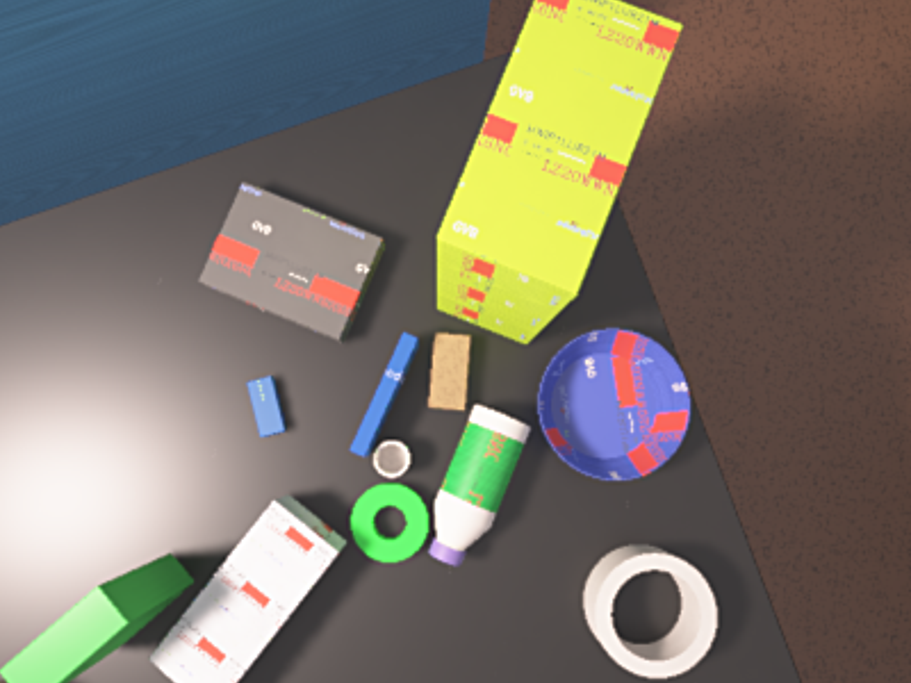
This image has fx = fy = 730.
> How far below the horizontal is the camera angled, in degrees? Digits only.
83
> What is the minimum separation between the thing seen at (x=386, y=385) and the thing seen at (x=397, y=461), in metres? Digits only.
0.006
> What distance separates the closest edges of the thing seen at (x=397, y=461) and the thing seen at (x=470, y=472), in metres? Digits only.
0.035
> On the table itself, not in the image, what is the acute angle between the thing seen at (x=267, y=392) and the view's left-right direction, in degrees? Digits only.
75
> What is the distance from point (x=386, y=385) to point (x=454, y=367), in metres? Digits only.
0.068
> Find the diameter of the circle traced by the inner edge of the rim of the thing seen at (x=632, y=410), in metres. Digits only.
0.129
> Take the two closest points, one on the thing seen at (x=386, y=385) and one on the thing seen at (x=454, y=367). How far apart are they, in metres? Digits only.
0.014
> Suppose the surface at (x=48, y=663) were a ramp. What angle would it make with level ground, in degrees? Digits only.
0
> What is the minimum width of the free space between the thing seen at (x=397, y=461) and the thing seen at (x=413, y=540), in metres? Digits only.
0.008
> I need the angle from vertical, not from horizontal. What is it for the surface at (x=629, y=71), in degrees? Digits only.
90
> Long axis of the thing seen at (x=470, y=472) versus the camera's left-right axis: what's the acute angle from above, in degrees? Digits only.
68
